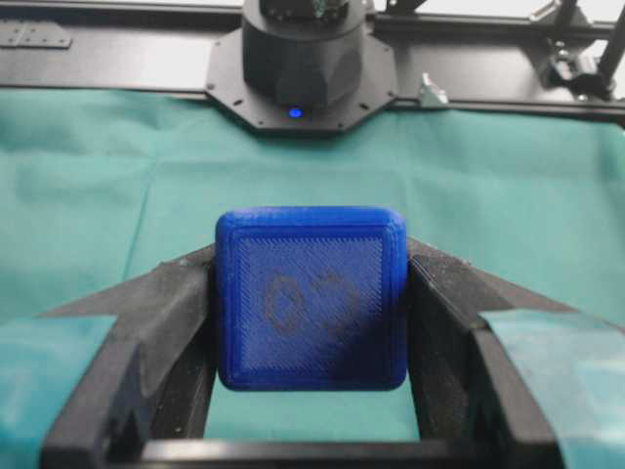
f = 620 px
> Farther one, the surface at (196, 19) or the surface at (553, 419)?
The surface at (196, 19)
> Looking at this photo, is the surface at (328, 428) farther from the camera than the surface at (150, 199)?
Nope
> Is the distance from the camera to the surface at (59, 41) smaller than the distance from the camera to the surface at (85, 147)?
Nope
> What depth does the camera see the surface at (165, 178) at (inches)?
About 22.7 inches
